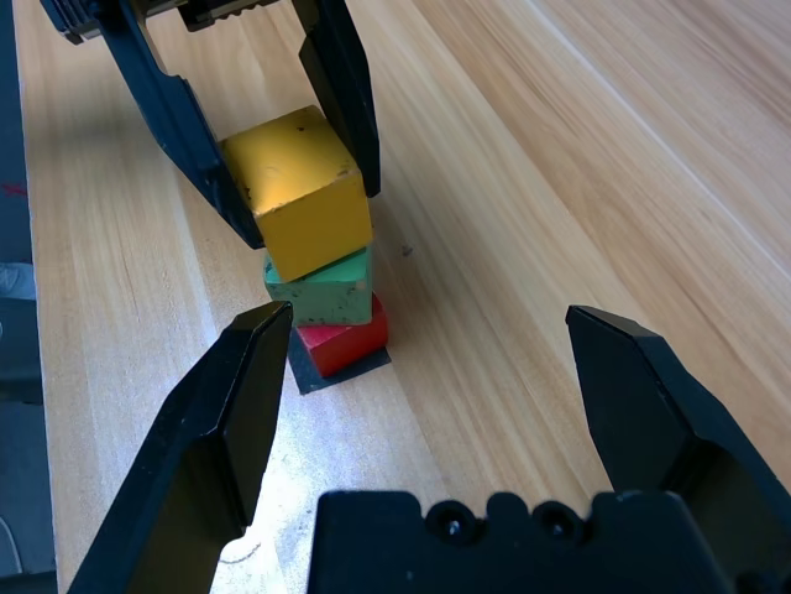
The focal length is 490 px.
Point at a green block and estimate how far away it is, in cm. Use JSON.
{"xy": [334, 296], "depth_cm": 20.2}
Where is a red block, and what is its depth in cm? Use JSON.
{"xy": [334, 347], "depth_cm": 22.7}
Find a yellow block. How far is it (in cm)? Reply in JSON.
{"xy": [300, 178], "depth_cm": 17.0}
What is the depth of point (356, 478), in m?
0.224
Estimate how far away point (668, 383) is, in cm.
8.8
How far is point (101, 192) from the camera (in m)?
0.318
